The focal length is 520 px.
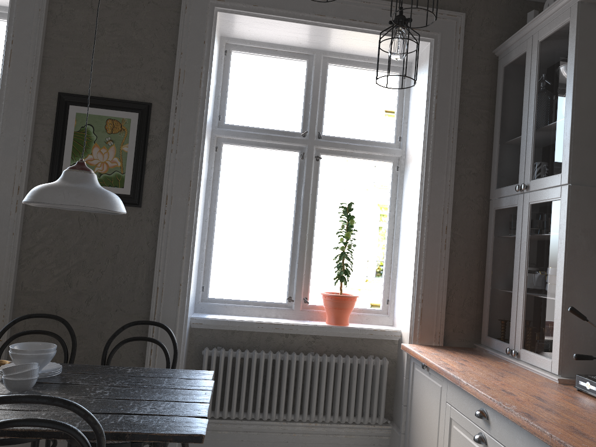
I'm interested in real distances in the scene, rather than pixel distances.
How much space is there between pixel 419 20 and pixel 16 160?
8.35 feet

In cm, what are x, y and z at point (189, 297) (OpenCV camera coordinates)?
(-77, 43, 302)

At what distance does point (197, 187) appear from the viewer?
9.98 ft

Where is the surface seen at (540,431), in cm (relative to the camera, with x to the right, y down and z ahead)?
(71, 67, 165)

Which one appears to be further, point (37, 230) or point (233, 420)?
point (233, 420)

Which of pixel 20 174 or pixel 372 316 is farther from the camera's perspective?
pixel 372 316

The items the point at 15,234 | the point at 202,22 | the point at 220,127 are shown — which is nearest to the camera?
the point at 15,234

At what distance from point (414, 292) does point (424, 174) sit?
2.43 feet

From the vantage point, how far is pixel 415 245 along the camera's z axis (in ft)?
10.6

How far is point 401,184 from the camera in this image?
11.9 feet

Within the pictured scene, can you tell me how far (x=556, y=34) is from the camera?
270cm

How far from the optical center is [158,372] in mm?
2461

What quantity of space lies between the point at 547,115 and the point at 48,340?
9.81 ft

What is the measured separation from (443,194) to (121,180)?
1944 mm

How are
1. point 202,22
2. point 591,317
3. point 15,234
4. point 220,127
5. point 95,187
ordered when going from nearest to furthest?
1. point 95,187
2. point 591,317
3. point 15,234
4. point 202,22
5. point 220,127

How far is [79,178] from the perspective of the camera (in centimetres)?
201

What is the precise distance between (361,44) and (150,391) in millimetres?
2485

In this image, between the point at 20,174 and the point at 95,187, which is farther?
the point at 20,174

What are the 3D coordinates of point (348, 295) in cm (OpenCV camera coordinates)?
(19, 48, 344)

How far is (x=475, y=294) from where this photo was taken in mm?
3268

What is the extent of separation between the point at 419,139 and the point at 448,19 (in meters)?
0.78

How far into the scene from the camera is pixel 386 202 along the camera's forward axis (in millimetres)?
7305

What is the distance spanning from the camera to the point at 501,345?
2.94 m
